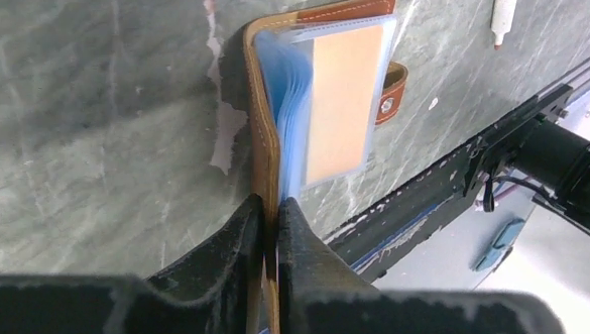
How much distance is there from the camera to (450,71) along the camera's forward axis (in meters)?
0.300

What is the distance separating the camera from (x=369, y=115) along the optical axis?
0.744 ft

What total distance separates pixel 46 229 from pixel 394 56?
0.191 meters

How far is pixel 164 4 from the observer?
0.139m

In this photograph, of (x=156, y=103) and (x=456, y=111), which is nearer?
(x=156, y=103)

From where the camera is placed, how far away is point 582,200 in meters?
0.416

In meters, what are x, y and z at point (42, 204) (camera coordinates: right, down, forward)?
(-0.088, 0.013, 0.151)

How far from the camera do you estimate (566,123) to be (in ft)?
2.101

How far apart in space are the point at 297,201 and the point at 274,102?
32mm

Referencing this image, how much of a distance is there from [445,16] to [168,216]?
0.193 metres

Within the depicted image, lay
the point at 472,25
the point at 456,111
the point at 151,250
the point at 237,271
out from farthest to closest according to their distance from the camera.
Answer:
the point at 456,111 > the point at 472,25 > the point at 151,250 > the point at 237,271

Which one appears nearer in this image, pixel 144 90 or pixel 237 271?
pixel 237 271

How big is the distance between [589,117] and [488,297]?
2.684 ft

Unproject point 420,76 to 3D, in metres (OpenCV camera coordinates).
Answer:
(0.080, -0.058, 0.276)

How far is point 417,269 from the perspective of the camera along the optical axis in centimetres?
52.1

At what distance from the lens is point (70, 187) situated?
154 millimetres

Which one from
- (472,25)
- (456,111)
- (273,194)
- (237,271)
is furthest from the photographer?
(456,111)

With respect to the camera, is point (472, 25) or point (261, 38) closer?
point (261, 38)

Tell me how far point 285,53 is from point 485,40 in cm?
22.1

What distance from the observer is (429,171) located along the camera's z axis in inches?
14.90

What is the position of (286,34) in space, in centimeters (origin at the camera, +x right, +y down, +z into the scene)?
(-0.3, -5.3, 17.2)

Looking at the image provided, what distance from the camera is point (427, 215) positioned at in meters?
0.424

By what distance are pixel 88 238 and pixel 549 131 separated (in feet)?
1.502
